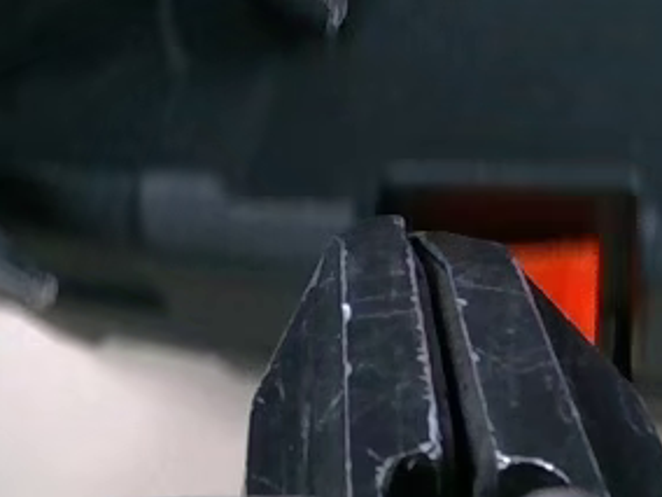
### Say the depth of the spot at (586, 402). (in centimetres) Tell me briefly.
Looks like 7.1 centimeters.

### closest to cam between the spot at (602, 407) and the spot at (506, 192)? Tell me briefly.
The spot at (602, 407).

### Tell me if the spot at (604, 236) is nearer to the camera than 8 centimeters. (yes/no)
no

### Which is farther out, the spot at (509, 45) or the spot at (430, 442)? Answer in a sentence.
The more distant is the spot at (509, 45).

### For the log: distance between the spot at (509, 45) and the spot at (430, 442)? (in centimetres) Tell me briefly.
~9.9 centimeters

